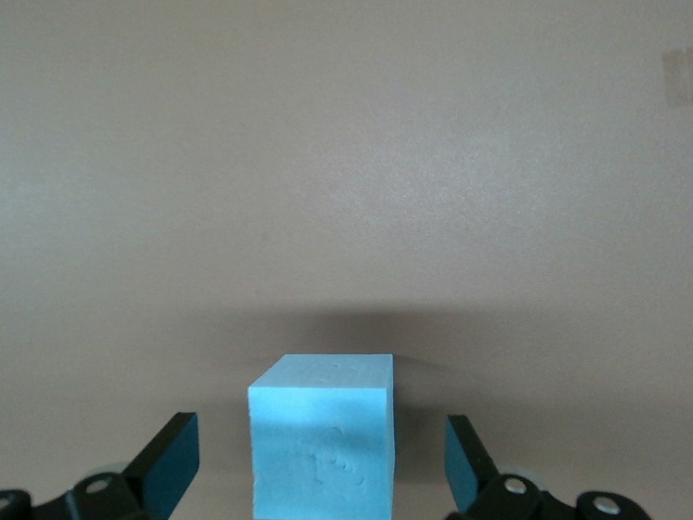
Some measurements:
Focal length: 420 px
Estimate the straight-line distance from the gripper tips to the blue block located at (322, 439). 0.6 cm
